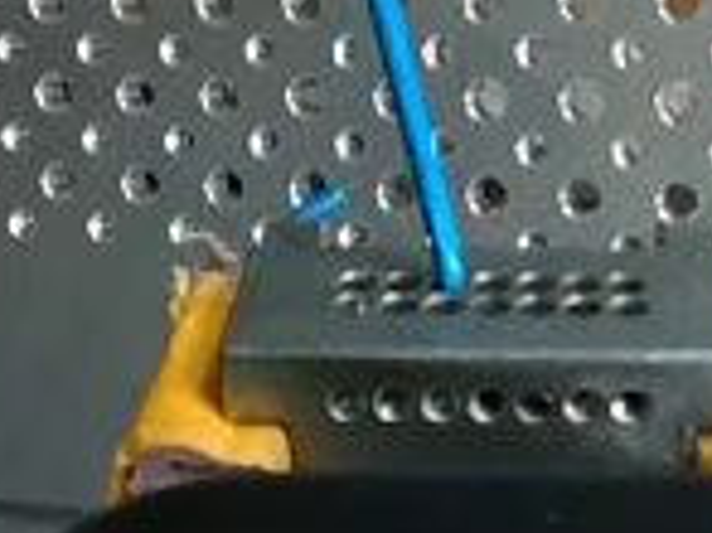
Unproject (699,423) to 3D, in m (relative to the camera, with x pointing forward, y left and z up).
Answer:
(0.120, -0.029, -0.013)

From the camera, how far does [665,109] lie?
0.975 feet

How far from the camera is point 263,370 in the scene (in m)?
0.12

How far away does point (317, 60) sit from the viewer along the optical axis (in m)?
0.32

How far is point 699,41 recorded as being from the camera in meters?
0.29

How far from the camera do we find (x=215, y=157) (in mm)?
331

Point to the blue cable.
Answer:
(389, 2)

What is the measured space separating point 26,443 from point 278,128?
0.10 meters

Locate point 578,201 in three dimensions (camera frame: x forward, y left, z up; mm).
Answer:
(310, -48, 14)

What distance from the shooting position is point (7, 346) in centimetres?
35.9

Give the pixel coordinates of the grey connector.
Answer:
[481,336]

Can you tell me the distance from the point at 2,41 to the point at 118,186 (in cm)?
4.3

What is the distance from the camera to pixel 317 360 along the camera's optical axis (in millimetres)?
122

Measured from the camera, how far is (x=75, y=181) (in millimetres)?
348
